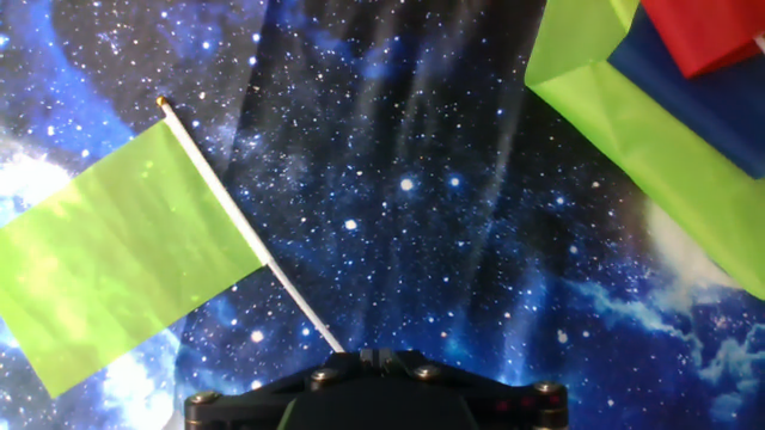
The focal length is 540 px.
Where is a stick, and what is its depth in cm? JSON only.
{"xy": [256, 244], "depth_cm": 42.1}
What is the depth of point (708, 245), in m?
0.400
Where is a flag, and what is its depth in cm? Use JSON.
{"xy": [710, 29], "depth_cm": 36.9}
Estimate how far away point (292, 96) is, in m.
0.421
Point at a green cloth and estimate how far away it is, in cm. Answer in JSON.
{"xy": [126, 250], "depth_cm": 42.5}
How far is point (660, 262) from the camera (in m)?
0.413
